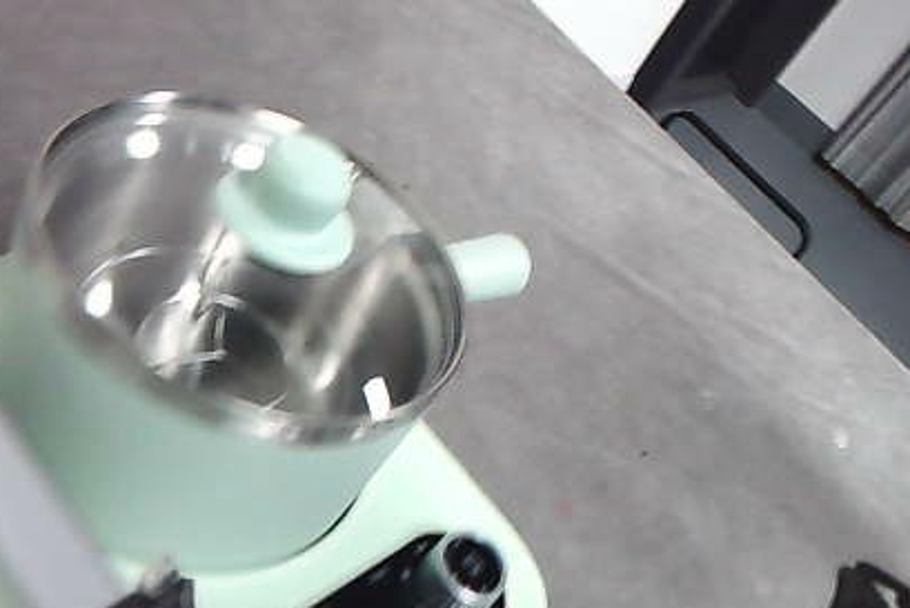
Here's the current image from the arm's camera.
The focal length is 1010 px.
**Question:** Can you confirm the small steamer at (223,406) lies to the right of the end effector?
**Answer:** no

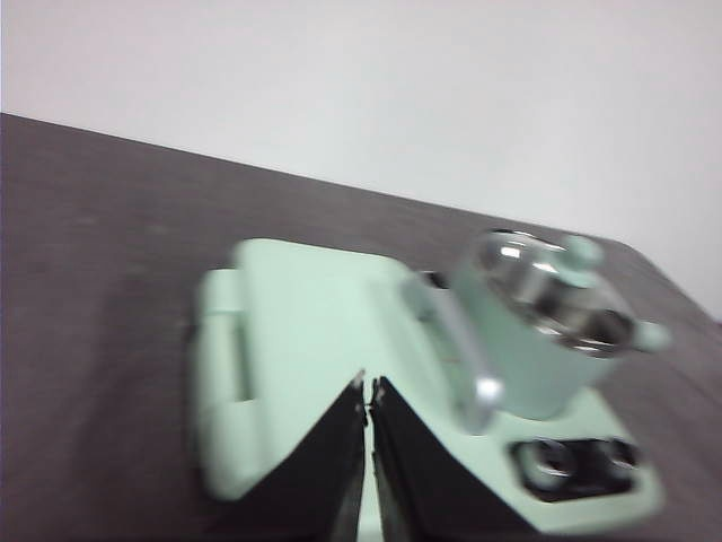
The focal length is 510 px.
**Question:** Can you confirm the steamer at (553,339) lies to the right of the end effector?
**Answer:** yes

